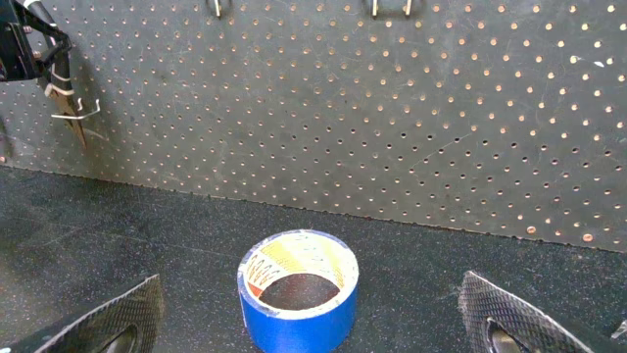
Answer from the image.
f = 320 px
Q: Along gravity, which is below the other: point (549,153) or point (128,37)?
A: point (549,153)
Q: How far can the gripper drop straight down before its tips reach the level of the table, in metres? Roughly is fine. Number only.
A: 0.15
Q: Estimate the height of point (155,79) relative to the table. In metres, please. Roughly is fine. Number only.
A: 0.14
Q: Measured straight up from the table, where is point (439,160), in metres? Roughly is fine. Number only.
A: 0.08
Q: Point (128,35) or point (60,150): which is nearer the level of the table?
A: point (60,150)
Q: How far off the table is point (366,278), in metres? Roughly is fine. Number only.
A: 0.00
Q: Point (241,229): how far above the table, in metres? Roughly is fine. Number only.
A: 0.00
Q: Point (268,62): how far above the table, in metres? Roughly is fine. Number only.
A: 0.17
